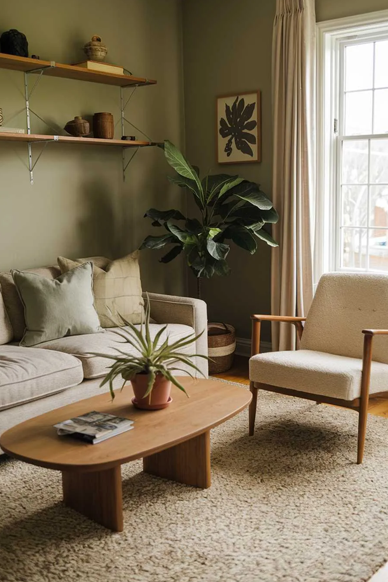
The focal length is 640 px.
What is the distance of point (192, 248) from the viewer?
14.2ft

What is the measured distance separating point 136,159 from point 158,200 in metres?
0.38

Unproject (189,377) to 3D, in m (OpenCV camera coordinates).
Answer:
(-0.02, 0.43, 3.20)

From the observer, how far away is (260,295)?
16.2 ft

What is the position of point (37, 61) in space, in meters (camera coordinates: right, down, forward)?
(-0.92, -1.34, 3.75)

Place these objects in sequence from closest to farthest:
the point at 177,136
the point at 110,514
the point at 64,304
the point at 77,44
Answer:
the point at 110,514 < the point at 64,304 < the point at 77,44 < the point at 177,136

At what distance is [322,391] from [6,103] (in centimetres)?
257

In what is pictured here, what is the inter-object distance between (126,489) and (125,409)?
39 centimetres

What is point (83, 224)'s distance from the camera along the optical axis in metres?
4.55

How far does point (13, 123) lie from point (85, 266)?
3.36 feet

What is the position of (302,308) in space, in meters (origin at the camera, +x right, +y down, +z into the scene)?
(0.75, 0.12, 4.42)

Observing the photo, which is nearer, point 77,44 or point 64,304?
point 64,304

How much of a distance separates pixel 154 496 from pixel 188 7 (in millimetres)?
3891

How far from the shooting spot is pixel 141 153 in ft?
16.1

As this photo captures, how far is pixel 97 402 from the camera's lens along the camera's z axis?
9.03 ft

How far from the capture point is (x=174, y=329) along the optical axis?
13.0 ft

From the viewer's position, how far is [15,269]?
4.10 metres

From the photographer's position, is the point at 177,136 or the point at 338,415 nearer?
the point at 338,415

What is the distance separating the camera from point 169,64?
16.6 ft

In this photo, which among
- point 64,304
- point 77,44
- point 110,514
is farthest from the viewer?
point 77,44

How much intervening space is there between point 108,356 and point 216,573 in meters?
0.91

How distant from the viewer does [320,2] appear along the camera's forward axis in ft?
14.0

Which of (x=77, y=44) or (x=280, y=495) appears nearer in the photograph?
(x=280, y=495)
